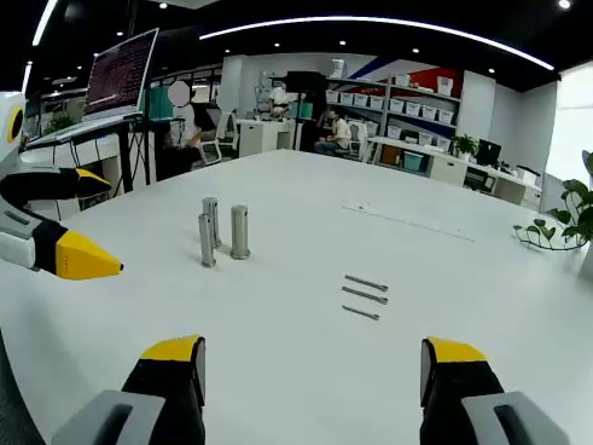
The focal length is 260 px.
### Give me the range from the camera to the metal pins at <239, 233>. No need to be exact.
The depth is 30 centimeters.

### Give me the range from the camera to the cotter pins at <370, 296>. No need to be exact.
The depth is 26 centimeters.

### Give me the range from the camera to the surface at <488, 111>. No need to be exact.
The depth is 366 centimeters.

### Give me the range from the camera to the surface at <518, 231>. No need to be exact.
The depth is 49 centimeters.

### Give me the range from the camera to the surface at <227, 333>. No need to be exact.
The depth is 20 centimeters.

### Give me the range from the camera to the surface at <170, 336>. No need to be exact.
The depth is 18 centimeters.

